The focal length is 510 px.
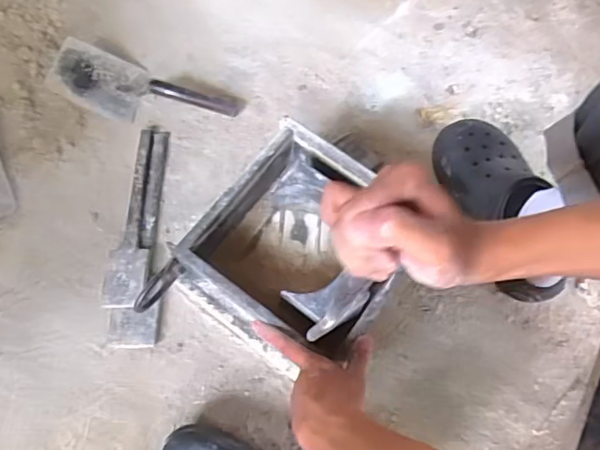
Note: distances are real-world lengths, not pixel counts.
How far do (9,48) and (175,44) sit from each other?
0.26 meters

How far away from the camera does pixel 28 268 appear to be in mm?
720

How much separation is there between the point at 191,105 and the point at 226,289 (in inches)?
14.35

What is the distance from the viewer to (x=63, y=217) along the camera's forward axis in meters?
0.75

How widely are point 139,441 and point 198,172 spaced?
376mm

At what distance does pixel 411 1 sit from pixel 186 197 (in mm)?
530

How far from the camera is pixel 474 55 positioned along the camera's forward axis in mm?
866

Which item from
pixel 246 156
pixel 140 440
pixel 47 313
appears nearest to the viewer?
pixel 140 440

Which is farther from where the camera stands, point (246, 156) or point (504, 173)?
point (246, 156)

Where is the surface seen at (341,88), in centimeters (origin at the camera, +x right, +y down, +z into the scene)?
(6.7, -22.1, 83.0)

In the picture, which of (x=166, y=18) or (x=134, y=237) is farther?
(x=166, y=18)

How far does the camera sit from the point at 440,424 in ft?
2.12

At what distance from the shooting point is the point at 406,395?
2.168 ft

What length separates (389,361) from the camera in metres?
0.68

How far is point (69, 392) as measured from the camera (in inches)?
25.74

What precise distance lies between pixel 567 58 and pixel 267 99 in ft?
1.68

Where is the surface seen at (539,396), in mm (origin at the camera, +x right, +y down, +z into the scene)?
(305, 218, 654)

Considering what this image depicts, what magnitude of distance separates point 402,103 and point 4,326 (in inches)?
26.28

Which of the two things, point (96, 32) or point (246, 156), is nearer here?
point (246, 156)

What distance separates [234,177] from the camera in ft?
2.52

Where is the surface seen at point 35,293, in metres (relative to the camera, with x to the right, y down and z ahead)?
(-0.364, 0.094, 0.708)

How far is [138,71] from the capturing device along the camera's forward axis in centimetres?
83.4

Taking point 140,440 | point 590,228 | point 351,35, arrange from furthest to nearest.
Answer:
point 351,35 > point 140,440 > point 590,228
